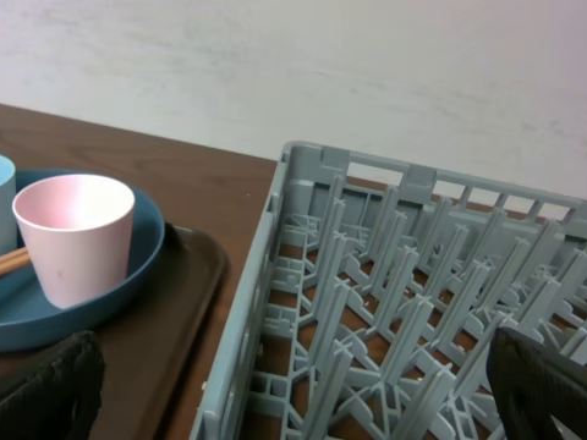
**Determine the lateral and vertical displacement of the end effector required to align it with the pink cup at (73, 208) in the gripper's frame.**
16.6 centimetres to the left; 4.9 centimetres down

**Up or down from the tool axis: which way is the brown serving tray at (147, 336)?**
down

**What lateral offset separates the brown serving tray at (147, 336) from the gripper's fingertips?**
10.3 centimetres to the left

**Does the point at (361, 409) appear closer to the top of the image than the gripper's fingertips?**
no

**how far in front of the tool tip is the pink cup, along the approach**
20.8 centimetres

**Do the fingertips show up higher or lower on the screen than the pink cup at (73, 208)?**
lower

